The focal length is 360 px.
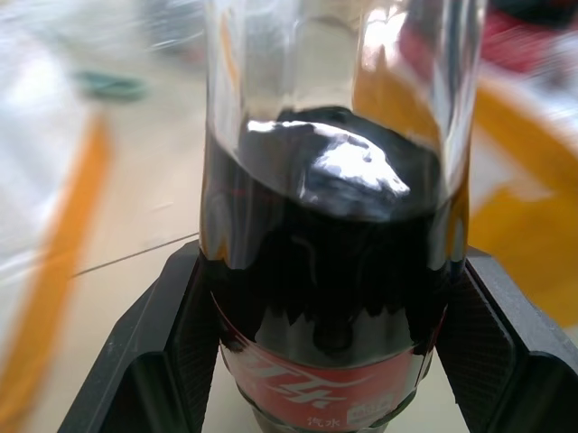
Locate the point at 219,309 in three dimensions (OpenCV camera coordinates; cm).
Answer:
(-1.4, 1.8, 7.0)

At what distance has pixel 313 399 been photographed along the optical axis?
0.067 meters

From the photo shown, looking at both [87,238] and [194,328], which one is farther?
[87,238]

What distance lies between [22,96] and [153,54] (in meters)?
0.131

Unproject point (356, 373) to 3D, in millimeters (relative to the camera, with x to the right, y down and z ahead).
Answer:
(12, 28, 64)

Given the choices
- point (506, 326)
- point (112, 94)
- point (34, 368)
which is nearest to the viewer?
point (506, 326)

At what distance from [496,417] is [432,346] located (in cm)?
1.7

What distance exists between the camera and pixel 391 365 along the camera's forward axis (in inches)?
2.61

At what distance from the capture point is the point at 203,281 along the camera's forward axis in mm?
72

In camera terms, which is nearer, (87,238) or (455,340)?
(455,340)

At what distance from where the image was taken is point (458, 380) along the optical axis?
0.240 ft

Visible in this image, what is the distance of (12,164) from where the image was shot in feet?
0.491

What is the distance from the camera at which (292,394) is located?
68mm

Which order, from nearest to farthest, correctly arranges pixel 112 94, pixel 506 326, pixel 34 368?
pixel 506 326, pixel 34 368, pixel 112 94

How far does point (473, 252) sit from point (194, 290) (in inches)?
2.25

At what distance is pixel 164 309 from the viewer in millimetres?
64

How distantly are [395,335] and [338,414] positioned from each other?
2.0 centimetres

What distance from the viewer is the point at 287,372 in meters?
0.065

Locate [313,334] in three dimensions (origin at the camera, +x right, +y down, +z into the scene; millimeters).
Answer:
(4, 20, 60)

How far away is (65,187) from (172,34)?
0.154 metres

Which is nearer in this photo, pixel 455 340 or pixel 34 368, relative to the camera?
pixel 455 340

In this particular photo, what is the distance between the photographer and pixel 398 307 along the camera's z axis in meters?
0.061
